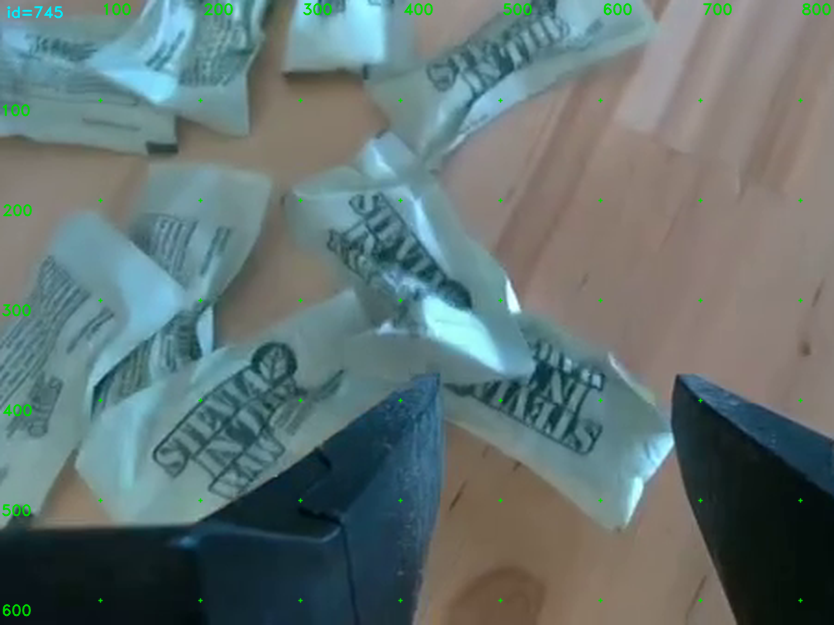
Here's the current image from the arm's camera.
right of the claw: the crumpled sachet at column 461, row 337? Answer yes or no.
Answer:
no
